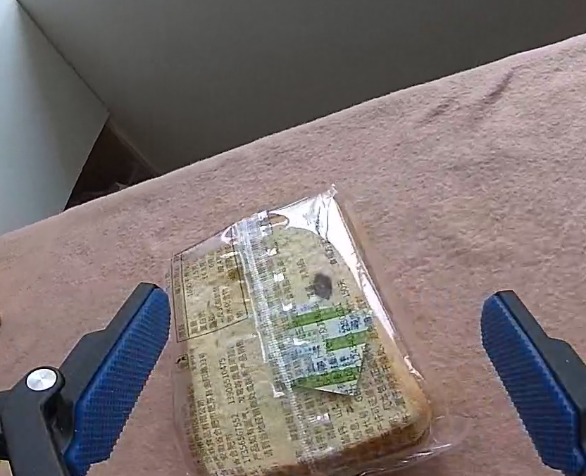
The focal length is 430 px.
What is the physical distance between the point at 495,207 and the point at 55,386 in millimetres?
171

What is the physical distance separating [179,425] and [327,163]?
0.158 metres

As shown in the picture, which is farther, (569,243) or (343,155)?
(343,155)

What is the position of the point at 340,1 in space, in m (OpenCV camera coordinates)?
(0.070, -0.358, 0.587)

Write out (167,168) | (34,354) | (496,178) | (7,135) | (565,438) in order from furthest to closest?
(167,168), (7,135), (34,354), (496,178), (565,438)

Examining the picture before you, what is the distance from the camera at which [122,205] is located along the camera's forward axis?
31.6cm

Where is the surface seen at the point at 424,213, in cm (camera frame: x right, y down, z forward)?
(5.9, -1.0, 18.8)

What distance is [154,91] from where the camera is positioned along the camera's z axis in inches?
29.74

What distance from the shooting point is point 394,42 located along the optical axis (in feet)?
2.090

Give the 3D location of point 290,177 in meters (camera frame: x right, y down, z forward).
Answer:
(-0.001, -0.034, 0.244)

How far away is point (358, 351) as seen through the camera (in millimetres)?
136

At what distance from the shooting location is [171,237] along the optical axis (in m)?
0.265

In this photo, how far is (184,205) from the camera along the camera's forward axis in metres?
0.278

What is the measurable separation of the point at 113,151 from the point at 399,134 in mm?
789

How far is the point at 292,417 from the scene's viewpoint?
0.131 metres

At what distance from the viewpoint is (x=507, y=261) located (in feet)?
0.515

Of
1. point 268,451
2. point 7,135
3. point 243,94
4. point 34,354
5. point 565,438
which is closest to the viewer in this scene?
point 565,438

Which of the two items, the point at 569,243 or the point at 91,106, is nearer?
the point at 569,243

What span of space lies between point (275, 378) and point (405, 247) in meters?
0.082

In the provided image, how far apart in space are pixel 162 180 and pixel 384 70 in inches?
20.10

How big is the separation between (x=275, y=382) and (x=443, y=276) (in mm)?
79

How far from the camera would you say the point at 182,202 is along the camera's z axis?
0.922 feet

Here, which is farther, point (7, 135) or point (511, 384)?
point (7, 135)
